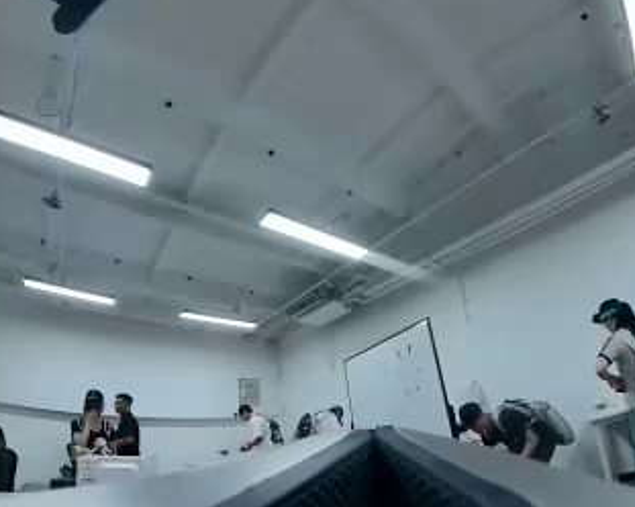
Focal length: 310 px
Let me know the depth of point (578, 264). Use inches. ~97.3 in
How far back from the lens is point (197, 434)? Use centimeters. ~495.7 cm
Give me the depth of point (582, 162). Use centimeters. ~259.7 cm
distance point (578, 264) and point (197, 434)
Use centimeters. ~628.8 cm
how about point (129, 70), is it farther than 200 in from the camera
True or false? false
